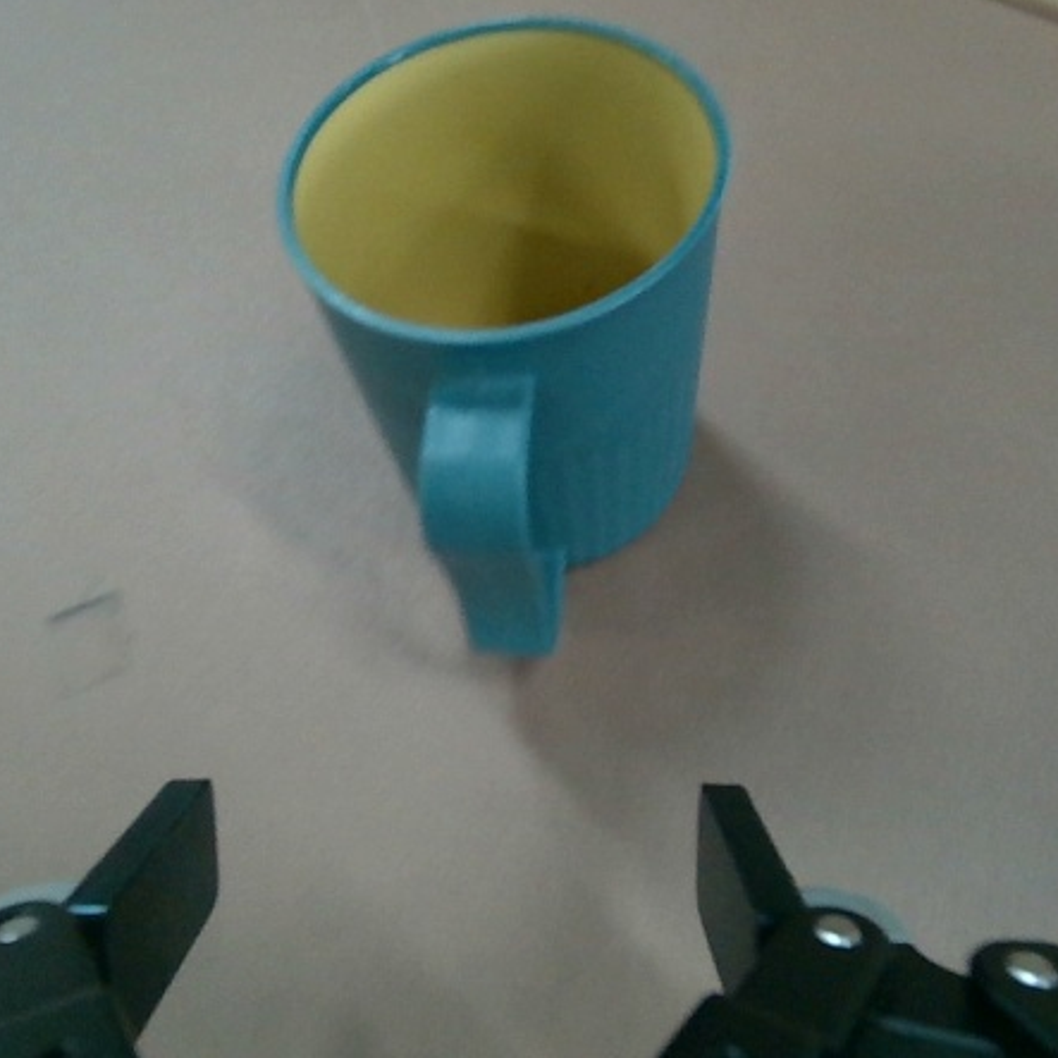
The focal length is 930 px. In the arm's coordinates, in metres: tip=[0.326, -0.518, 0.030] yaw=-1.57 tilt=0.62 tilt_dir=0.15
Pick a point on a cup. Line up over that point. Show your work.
Cup: at (497, 199)
Spot straight below the gripper: (487, 875)
Error right in the image ≈ 0.012 m
Error up in the image ≈ 0.137 m
Image right, in the arm's axes = (cos(yaw), sin(yaw)) = (cos(-1.57), sin(-1.57)) = (0.001, -1.000)
Image up, in the arm's axes = (-sin(yaw), cos(yaw)) = (1.000, 0.001)
Move = error right · image right + error up · image up = 0.012 · (0.001, -1.000) + 0.137 · (1.000, 0.001) = (0.137, -0.012) m
Target = tip + move = (0.326, -0.518) + (0.137, -0.012) = (0.463, -0.530) m
Distance to move = √(0.137² + (-0.012)²) = 0.138 m
Lined up already (within 0.02 m)? 0.138 ≥ 0.02, so no
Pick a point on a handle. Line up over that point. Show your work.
Handle: at (471, 474)
Spot straight below the gripper: (487, 875)
Error right in the image ≈ 0.010 m
Error up in the image ≈ 0.048 m
Image right, in the arm's axes = (cos(yaw), sin(yaw)) = (cos(-1.57), sin(-1.57)) = (0.001, -1.000)
Image up, in the arm's axes = (-sin(yaw), cos(yaw)) = (1.000, 0.001)
Move = error right · image right + error up · image up = 0.010 · (0.001, -1.000) + 0.048 · (1.000, 0.001) = (0.048, -0.010) m
Target = tip + move = (0.326, -0.518) + (0.048, -0.010) = (0.374, -0.528) m
Distance to move = √(0.048² + (-0.010)²) = 0.049 m
Lined up already (within 0.02 m)? 0.049 ≥ 0.02, so no
